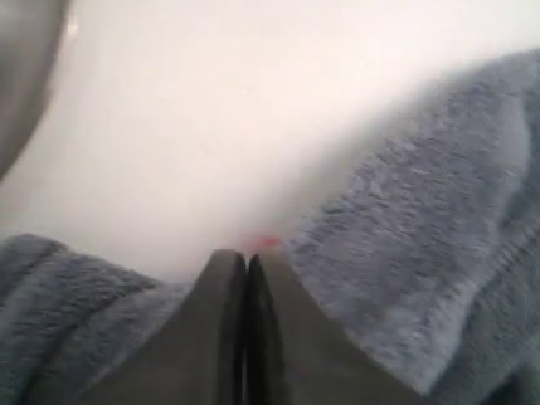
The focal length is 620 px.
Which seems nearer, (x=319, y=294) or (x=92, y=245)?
(x=319, y=294)

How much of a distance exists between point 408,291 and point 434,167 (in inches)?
1.43

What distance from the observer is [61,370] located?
6.99 inches

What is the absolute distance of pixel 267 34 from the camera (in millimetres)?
213

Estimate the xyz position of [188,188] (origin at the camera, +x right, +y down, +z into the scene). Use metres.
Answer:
(-0.029, -0.005, 0.216)

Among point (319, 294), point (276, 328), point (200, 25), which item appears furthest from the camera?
point (200, 25)

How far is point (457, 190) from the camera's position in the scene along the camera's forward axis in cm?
18.3

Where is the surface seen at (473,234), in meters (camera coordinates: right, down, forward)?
(0.058, 0.009, 0.183)

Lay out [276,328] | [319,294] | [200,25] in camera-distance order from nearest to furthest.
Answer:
[276,328], [319,294], [200,25]

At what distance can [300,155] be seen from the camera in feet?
0.712

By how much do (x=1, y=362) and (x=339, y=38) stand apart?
148 mm

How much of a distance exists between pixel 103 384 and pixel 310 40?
165 millimetres

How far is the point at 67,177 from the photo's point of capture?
21.3 centimetres

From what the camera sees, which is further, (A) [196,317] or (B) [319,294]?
(B) [319,294]

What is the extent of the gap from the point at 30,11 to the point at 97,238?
81mm

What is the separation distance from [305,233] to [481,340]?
6.2 cm

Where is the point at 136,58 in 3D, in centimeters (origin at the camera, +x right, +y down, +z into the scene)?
(-4.6, -5.0, 21.1)

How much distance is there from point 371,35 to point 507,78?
1.82 inches

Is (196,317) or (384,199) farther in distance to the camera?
(384,199)

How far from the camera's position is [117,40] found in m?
0.210

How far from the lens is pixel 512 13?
0.217 meters

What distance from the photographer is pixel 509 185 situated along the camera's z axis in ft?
0.638

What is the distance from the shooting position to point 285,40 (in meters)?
0.213
